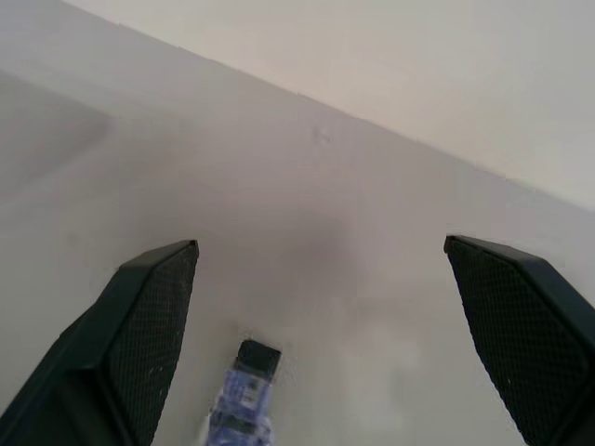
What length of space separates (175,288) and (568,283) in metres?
0.080

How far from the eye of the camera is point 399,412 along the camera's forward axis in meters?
0.140

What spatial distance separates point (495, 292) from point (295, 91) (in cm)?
25.7

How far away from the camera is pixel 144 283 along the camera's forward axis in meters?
0.068

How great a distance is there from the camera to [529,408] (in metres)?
0.066

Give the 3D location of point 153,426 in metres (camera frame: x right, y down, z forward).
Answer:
(-0.027, 0.040, 0.071)

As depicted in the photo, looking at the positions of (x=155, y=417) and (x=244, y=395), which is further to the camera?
(x=244, y=395)

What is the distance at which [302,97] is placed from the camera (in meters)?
0.292

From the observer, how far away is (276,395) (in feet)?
0.451

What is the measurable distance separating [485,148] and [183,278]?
0.280 meters

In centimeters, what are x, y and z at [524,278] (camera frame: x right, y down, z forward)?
(4.4, 1.1, 7.0)

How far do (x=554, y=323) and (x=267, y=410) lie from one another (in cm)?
10.4

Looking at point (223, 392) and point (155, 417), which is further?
point (223, 392)

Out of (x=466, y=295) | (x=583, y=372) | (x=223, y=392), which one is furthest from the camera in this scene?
(x=223, y=392)

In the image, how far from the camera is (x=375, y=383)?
0.481 feet

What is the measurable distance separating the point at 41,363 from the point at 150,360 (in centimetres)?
1.8

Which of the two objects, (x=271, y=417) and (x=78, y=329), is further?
(x=271, y=417)

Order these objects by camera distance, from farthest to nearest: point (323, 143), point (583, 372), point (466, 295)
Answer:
point (323, 143) → point (466, 295) → point (583, 372)

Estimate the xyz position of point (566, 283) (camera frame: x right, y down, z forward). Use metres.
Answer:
(0.051, 0.012, 0.068)

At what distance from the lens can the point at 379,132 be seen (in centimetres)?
28.5

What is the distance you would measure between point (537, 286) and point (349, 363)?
0.097 meters

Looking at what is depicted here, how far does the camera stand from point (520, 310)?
0.229ft

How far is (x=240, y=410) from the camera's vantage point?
130 mm
